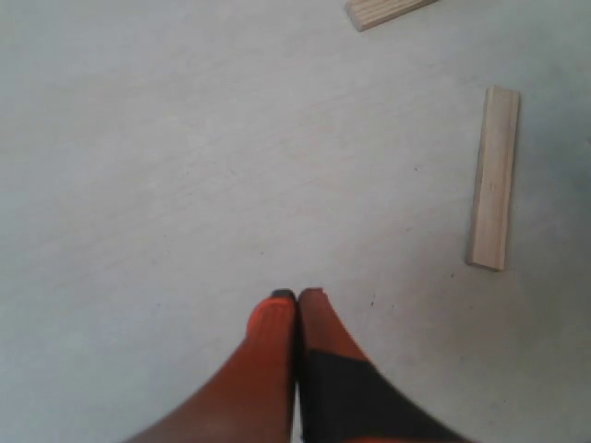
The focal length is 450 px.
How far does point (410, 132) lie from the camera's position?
0.253 metres

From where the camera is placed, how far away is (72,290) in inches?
8.11

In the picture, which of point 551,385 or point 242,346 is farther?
point 551,385

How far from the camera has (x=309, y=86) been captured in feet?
0.830

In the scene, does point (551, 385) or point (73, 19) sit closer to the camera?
point (551, 385)

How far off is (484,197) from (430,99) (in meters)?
0.063

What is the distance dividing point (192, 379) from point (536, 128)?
229 mm

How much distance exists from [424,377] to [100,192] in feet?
0.583

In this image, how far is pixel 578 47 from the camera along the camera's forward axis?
0.950 feet

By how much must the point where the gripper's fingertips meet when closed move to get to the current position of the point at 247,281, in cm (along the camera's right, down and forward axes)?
(-2.4, 0.7, 9.9)

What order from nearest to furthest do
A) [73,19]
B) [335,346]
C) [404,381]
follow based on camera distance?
[335,346], [404,381], [73,19]

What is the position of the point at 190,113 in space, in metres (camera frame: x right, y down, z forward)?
(-0.054, -0.046, 0.239)

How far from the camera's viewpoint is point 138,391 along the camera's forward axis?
0.653ft

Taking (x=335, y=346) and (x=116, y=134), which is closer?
(x=335, y=346)

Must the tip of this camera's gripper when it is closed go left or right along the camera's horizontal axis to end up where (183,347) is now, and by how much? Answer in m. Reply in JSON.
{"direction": "left", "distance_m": 0.052}

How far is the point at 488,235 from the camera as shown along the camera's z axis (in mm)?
234

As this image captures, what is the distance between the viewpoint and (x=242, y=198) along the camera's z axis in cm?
23.0

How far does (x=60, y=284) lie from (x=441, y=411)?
0.602 ft

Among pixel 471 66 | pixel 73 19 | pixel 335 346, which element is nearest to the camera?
pixel 335 346

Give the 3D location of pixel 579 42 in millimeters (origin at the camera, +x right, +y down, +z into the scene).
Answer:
(181, -100, 291)

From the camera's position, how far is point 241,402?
0.068 metres

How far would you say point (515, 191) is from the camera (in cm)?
25.0

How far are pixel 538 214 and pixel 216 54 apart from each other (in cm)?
19.6

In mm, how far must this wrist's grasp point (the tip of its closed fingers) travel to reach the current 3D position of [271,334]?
30

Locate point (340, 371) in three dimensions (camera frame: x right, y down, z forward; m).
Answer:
(0.008, 0.029, 0.079)

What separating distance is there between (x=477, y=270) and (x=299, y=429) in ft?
0.383

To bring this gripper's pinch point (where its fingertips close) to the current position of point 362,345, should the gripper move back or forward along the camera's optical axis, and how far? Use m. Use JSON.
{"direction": "forward", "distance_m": 0.098}
